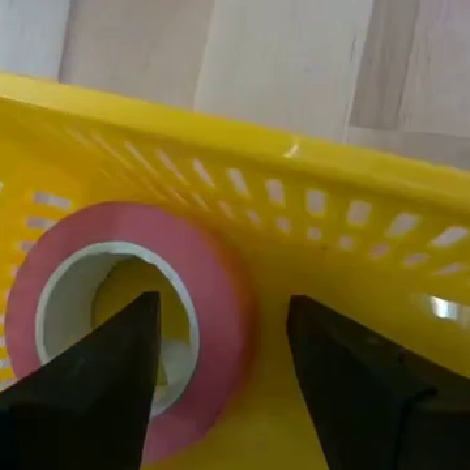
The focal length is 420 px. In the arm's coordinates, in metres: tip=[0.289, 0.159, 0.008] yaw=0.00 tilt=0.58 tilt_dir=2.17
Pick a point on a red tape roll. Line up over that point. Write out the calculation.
Red tape roll: pixel (110, 233)
Going straight down, the gripper lands at: (226, 311)
Error right in the image ≈ -0.022 m
Error up in the image ≈ 0.019 m
Image right, in the arm's axes = (cos(yaw), sin(yaw)) = (cos(0.00), sin(0.00)) = (1.000, 0.000)
Image up, in the arm's axes = (-sin(yaw), cos(yaw)) = (0.000, 1.000)
Move = error right × image right + error up × image up = -0.022 × (1.000, 0.000) + 0.019 × (0.000, 1.000) = (-0.022, 0.019) m
New position = tip + move = (0.289, 0.159) + (-0.022, 0.019) = (0.267, 0.178) m
Distance to move = √((-0.022)² + 0.019²) = 0.029 m
Lined up to begin with (within 0.02 m)? 0.029 ≥ 0.02, so no
